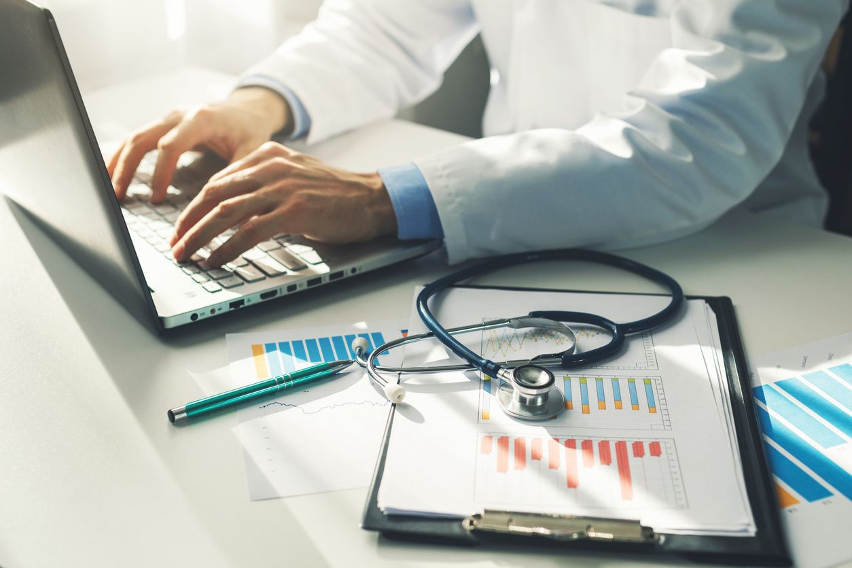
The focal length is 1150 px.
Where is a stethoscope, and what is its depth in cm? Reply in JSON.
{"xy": [520, 374], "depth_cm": 88.1}
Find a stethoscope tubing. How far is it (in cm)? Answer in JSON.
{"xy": [553, 315], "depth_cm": 97.9}
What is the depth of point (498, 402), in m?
0.887
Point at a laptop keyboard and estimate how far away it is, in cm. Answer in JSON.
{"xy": [197, 266], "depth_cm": 105.1}
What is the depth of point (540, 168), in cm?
110.3
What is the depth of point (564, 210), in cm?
109.5
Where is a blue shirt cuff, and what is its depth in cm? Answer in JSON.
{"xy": [412, 202], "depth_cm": 109.2}
